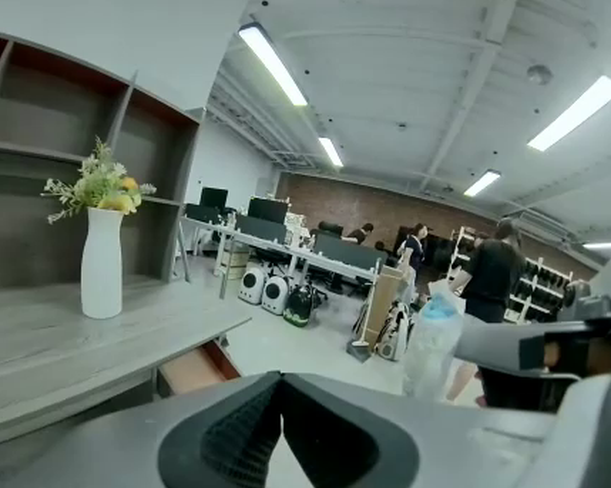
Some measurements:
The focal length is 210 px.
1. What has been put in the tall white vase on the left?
Green and white flowers with some yellow-orange round pieces are in the vase.
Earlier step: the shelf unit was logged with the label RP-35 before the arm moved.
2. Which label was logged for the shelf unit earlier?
The shelf unit was logged with the label RP-35.
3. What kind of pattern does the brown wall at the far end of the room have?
The far wall has a brick pattern.
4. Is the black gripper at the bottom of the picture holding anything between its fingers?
No, nothing.
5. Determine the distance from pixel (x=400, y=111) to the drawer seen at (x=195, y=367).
My estimate is 3.48 metres.
